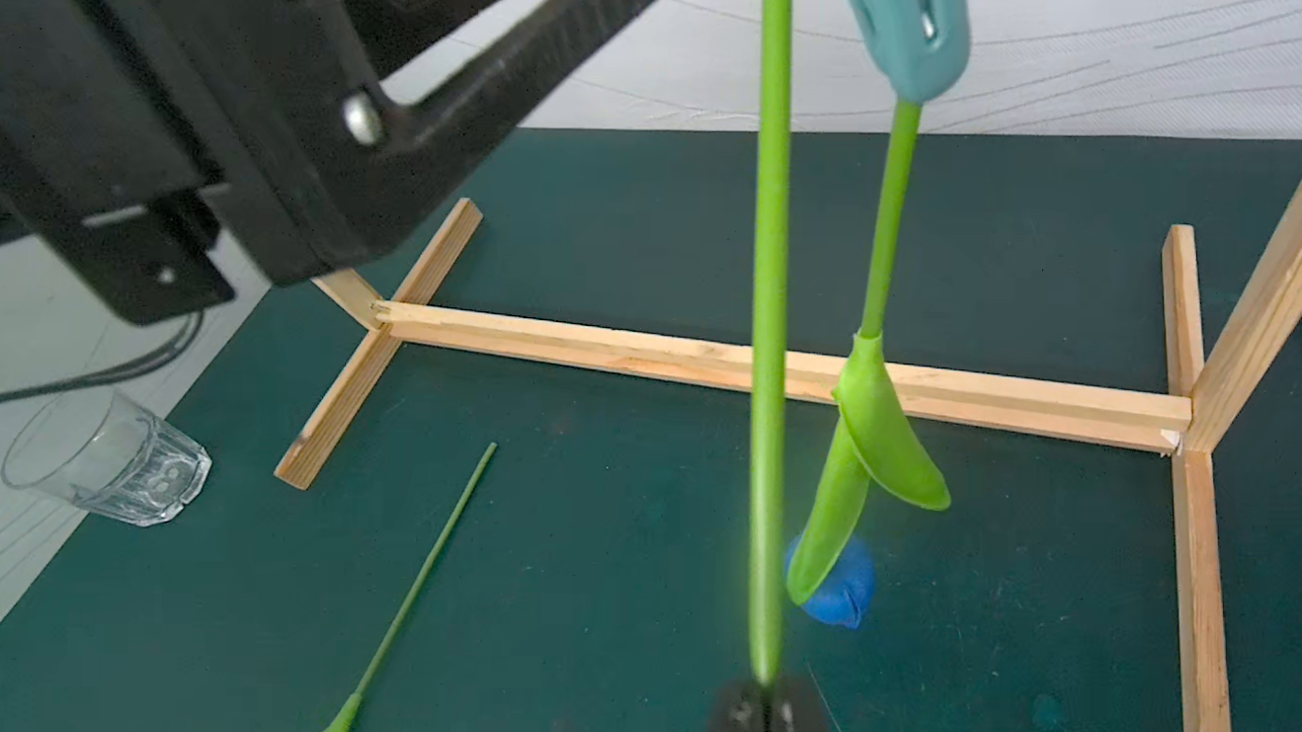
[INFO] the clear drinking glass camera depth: 48.5 cm
